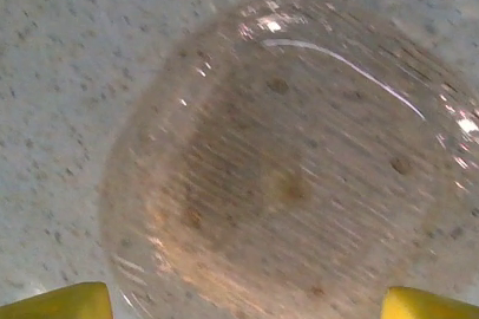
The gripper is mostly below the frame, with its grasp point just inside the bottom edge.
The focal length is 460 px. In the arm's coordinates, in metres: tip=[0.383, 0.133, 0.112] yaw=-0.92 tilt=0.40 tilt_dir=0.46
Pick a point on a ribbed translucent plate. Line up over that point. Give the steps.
Ribbed translucent plate: pixel (304, 165)
Where the gripper would land: (227, 205)
Error right in the image ≈ 0.031 m
Error up in the image ≈ 0.016 m
Image right, in the arm's axes = (cos(yaw), sin(yaw)) = (cos(-0.92), sin(-0.92)) = (0.606, -0.796)
Image up, in the arm's axes = (-sin(yaw), cos(yaw)) = (0.796, 0.606)
Move = error right × image right + error up × image up = 0.031 × (0.606, -0.796) + 0.016 × (0.796, 0.606) = (0.032, -0.015) m
New position = tip + move = (0.383, 0.133) + (0.032, -0.015) = (0.415, 0.118) m
Length of the move = √(0.032² + (-0.015)²) = 0.035 m
Lined up before moving (within 0.02 m)? 0.035 ≥ 0.02, so no
